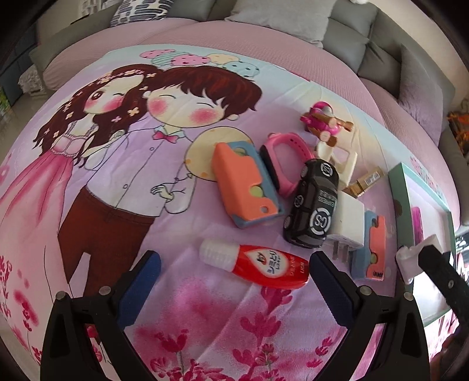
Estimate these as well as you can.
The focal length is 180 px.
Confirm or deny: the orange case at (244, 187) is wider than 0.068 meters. nope
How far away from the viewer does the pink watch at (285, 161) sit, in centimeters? That's 16.8 centimeters.
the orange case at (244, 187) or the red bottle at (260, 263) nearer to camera The red bottle is nearer.
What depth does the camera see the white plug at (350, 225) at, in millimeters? Roughly 127 millimeters from the viewpoint.
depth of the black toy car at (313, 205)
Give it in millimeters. It's about 118 millimeters away.
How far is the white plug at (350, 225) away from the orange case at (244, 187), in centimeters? My estimate is 9.4 centimeters.
